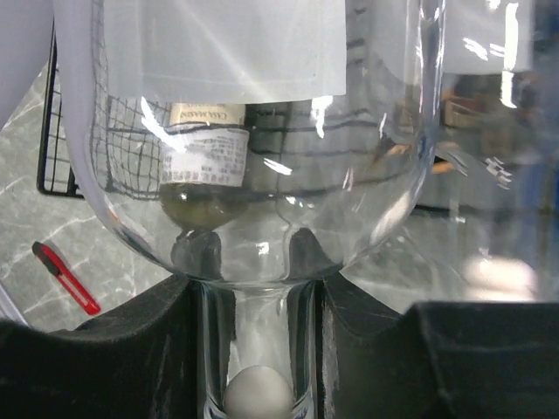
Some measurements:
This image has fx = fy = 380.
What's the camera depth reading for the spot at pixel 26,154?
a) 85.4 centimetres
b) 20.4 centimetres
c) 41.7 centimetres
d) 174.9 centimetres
c)
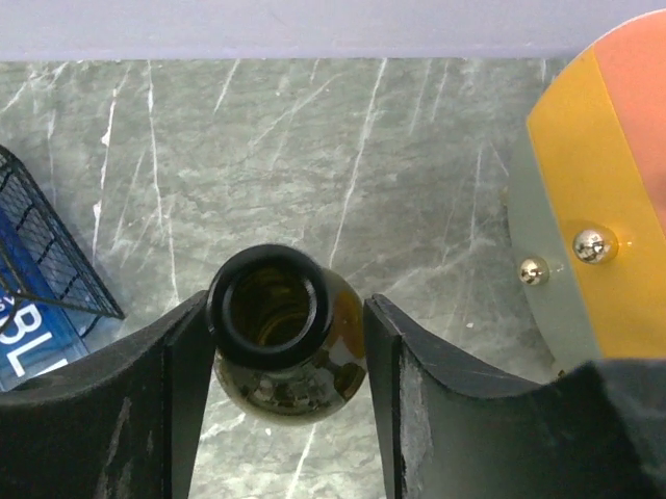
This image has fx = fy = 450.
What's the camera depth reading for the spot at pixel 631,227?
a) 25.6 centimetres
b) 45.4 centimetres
a)
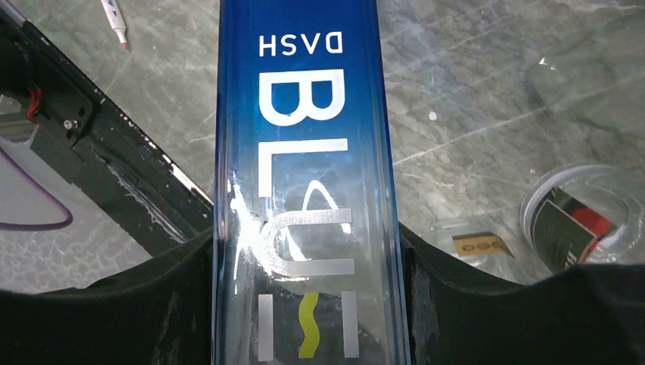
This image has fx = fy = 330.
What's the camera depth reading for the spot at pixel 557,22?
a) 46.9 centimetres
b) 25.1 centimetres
b)
